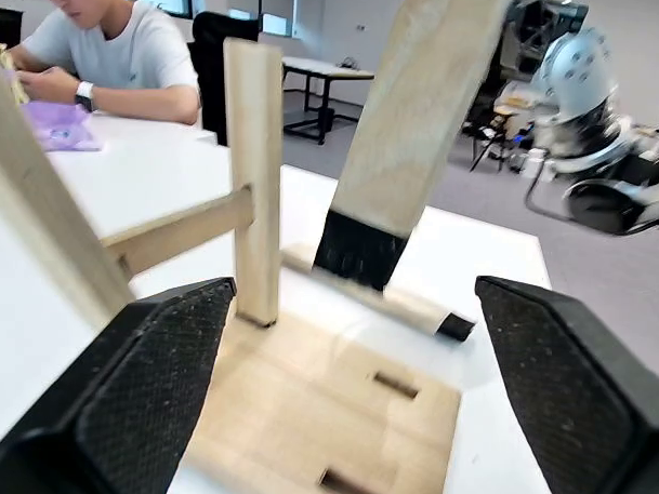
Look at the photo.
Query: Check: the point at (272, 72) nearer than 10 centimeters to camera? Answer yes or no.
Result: No
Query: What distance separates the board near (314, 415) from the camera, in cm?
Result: 22.5 centimeters
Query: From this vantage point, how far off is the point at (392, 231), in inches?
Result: 5.8 inches
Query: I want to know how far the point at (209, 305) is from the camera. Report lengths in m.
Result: 0.086 meters
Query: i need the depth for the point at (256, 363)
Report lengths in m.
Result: 0.259 meters
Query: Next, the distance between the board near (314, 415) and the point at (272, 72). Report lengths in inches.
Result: 8.9 inches
